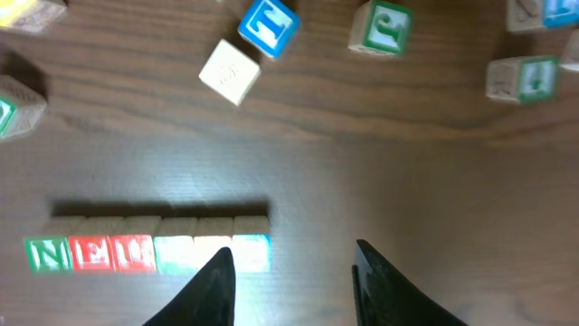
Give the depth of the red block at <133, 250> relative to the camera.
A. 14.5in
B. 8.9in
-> B
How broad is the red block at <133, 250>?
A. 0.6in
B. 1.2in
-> B
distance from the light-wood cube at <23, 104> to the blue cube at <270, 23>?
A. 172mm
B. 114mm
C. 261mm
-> A
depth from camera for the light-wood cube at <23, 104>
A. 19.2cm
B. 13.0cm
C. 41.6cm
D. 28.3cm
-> A
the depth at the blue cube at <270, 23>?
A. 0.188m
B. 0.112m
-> A
